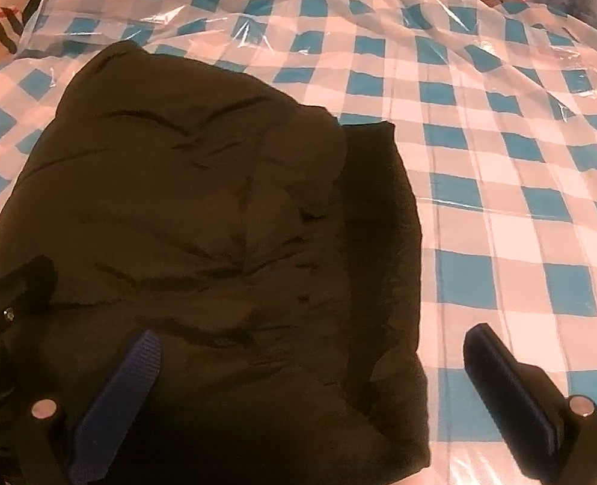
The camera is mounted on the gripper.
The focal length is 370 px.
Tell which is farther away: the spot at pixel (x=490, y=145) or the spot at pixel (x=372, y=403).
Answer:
spot at pixel (x=490, y=145)
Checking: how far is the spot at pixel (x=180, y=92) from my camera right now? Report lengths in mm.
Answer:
245
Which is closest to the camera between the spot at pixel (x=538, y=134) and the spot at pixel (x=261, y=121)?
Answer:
spot at pixel (x=261, y=121)
